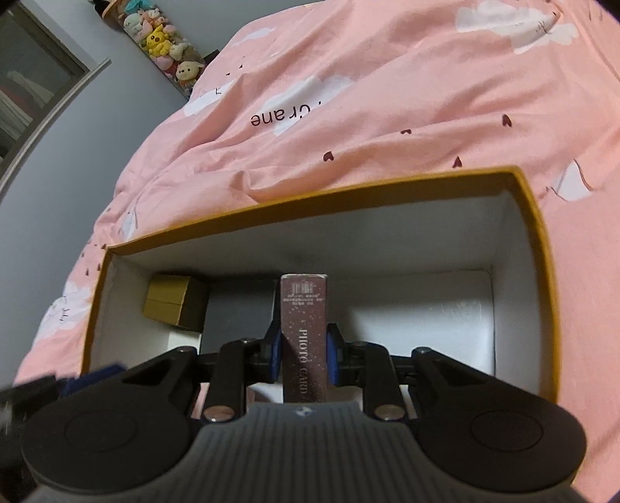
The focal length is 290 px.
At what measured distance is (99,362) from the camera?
0.19 meters

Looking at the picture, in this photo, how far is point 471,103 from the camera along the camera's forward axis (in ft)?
0.72

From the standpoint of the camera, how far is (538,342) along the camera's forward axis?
7.4cm

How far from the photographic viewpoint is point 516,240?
0.325 feet

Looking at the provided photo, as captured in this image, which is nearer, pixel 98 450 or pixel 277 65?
pixel 98 450

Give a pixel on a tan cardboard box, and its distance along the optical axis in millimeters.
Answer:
[172, 304], 227 millimeters

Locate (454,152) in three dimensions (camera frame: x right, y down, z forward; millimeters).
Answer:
(129, -94, 214)

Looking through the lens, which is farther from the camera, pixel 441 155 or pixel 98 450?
pixel 441 155

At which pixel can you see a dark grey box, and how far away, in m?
(240, 309), 0.223 m

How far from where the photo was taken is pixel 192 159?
0.36 meters

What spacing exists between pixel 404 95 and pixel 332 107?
0.262 feet

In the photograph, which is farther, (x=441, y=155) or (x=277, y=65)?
(x=277, y=65)

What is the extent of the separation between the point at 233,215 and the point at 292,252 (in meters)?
0.05

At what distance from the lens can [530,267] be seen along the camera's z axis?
85 millimetres

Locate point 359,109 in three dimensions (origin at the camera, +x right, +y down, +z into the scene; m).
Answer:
(0.056, -0.155, 0.264)

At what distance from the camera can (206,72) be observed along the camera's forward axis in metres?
0.63

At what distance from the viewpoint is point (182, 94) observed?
164.3 cm

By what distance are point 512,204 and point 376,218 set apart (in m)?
0.06

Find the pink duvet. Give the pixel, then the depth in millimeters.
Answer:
(387, 96), 253 millimeters

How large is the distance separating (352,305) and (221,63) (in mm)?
748
